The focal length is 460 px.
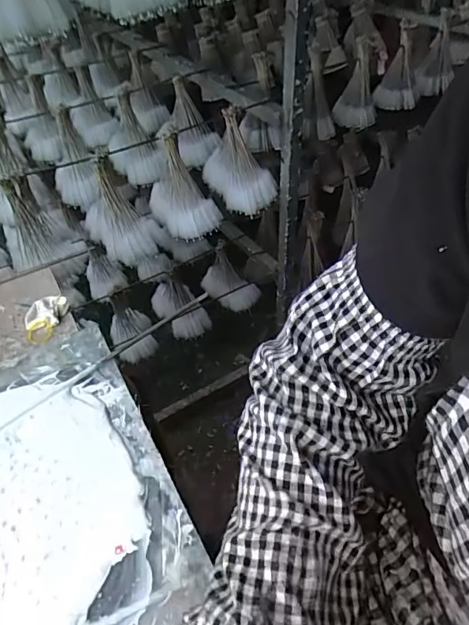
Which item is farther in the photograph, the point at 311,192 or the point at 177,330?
the point at 311,192

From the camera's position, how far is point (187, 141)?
107.6 cm

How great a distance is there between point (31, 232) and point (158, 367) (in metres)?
0.633

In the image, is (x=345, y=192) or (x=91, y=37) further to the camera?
(x=345, y=192)

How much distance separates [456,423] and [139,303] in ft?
3.603

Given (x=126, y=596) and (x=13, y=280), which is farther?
(x=13, y=280)

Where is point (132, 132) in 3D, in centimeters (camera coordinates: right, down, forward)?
(-23.7, -41.5, 106.1)

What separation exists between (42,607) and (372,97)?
1232mm

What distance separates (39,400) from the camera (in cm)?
47.9

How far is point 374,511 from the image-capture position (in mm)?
445

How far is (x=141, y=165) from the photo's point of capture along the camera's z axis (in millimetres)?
1046

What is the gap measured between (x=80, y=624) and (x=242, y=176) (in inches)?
32.02

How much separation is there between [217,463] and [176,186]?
0.677 m

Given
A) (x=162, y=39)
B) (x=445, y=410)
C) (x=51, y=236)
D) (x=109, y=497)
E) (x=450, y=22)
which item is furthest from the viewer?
(x=162, y=39)

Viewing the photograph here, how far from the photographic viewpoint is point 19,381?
502mm

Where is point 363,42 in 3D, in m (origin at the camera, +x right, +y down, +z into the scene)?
(0.296, -0.616, 1.049)

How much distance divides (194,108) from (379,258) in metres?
0.938

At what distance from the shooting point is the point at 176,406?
119.7cm

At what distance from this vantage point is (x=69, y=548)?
1.243ft

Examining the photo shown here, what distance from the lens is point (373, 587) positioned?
1.314 ft

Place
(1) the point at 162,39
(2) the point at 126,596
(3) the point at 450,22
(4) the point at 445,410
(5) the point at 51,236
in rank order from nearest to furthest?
1. (4) the point at 445,410
2. (2) the point at 126,596
3. (5) the point at 51,236
4. (3) the point at 450,22
5. (1) the point at 162,39

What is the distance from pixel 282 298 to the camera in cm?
117.9

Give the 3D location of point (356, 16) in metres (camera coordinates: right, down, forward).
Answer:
(0.345, -0.834, 1.294)
